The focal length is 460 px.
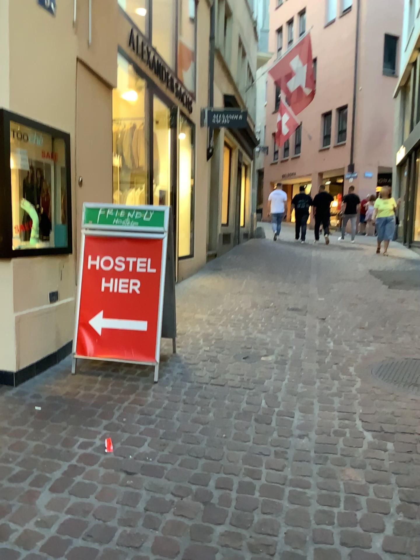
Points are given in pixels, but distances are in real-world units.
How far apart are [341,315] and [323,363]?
1410 millimetres

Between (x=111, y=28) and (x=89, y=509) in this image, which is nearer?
(x=89, y=509)

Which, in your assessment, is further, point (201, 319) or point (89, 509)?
point (201, 319)

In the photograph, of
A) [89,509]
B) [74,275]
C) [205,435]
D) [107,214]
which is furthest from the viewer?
[74,275]

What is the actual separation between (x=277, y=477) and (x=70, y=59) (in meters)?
3.10

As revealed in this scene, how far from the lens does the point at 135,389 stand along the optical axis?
293 centimetres

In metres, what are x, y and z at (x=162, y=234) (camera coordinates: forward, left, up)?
(3.18, 0.32, 0.27)

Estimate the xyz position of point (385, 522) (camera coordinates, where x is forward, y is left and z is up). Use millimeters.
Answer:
(1746, -661, -935)

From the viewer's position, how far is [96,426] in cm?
243

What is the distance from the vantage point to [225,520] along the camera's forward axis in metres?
1.77

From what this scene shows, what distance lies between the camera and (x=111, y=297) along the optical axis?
320 cm

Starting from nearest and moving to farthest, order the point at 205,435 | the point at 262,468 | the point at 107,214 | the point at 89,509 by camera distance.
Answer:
the point at 89,509
the point at 262,468
the point at 205,435
the point at 107,214

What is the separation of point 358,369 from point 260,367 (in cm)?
70

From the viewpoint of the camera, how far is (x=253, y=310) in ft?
15.9

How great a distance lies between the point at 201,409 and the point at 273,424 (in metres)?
0.43

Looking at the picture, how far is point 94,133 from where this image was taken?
376cm

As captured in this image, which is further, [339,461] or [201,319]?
[201,319]

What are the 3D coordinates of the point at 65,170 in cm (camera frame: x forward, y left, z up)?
(353, 109, 78)

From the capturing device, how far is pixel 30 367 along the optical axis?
308 cm

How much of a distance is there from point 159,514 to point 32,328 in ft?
5.72

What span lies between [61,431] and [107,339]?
899 mm

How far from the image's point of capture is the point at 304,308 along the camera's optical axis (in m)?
4.98

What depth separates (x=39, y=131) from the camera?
320 centimetres
